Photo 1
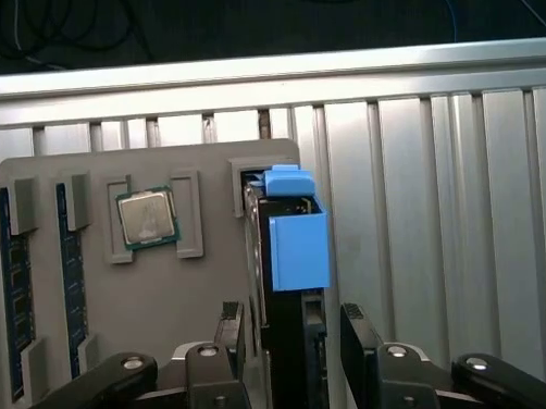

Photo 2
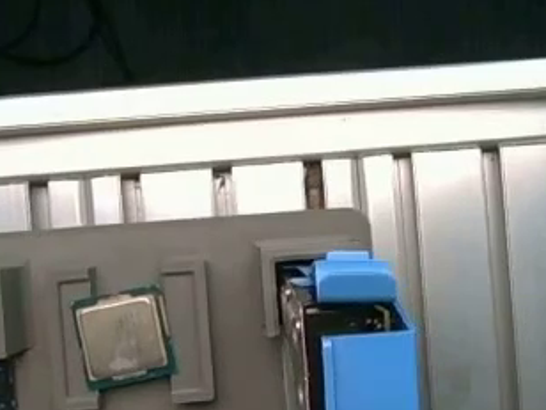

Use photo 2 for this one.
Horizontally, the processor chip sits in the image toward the left.
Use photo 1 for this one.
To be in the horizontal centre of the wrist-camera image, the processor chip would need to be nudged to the right.
